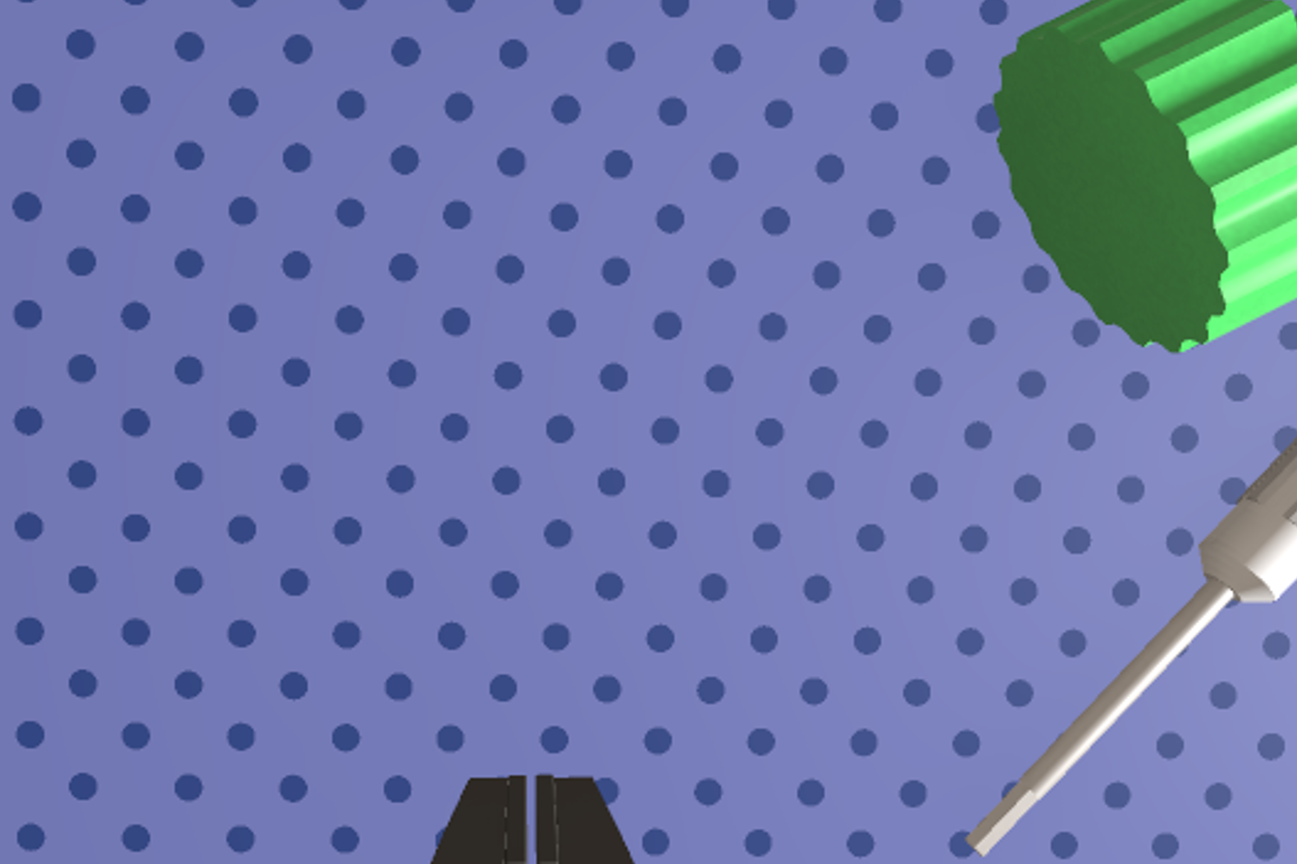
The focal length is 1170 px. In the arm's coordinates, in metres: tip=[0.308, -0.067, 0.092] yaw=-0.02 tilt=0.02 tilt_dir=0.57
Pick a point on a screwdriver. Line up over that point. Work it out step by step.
Screwdriver: at (1231, 567)
Spot straight below the gripper: (527, 756)
Offset right in the picture: about 0.085 m
Offset up in the picture: about 0.025 m
Picture right, in the arm's axes = (cos(yaw), sin(yaw)) = (cos(-0.02), sin(-0.02)) = (1.000, -0.020)
Picture up, in the arm's axes = (-sin(yaw), cos(yaw)) = (0.020, 1.000)
Move = offset right * picture right + offset up * picture up = 0.085 * (1.000, -0.020) + 0.025 * (0.020, 1.000) = (0.086, 0.023) m
Target = tip + move = (0.308, -0.067) + (0.086, 0.023) = (0.394, -0.044) m
Distance to move = sqrt(0.086^2 + 0.023^2) = 0.089 m
Lined up before the move (within 0.02 m)? 0.089 >= 0.02, so no
